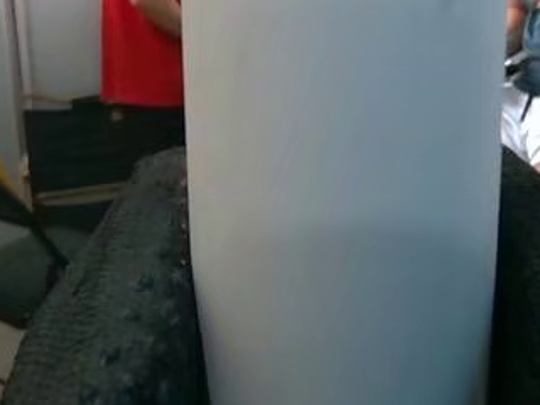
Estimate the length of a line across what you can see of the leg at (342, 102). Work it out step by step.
Actual span: about 2.9 cm
Edges: (188, 102), (498, 102)
Span in the image = 498 - 188 = 310 px
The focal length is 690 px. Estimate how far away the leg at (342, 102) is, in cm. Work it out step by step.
Distance = focal length * actual span / span in the image = 690 * 2.9 / 310 = 6.5 cm
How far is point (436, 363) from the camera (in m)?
0.063
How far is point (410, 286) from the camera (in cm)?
6.1
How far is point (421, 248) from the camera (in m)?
0.061
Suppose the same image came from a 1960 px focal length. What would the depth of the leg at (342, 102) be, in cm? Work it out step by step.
Distance = focal length * actual span / span in the image = 1960 * 2.9 / 310 = 18.3 cm
